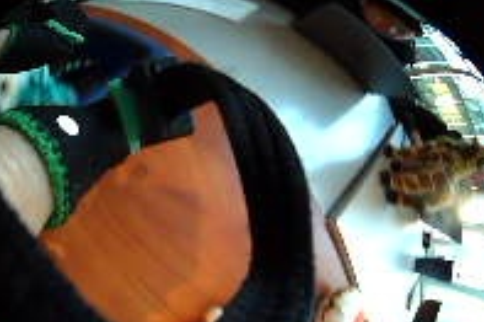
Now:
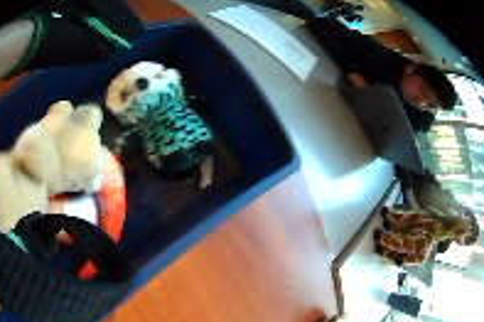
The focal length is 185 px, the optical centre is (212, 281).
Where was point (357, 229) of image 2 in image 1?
[355, 173]
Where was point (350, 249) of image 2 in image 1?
[348, 196]
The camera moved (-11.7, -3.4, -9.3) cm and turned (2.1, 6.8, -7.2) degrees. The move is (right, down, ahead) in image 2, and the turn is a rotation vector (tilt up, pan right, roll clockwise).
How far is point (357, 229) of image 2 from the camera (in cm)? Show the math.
Match in image 1: (355, 173)
Lens distortion: too large to triangulate
Estimated depth ~ 41.8 cm
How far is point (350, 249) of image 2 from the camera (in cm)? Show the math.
Match in image 1: (348, 196)
Lens distortion: too large to triangulate
Estimated depth ~ 39.7 cm
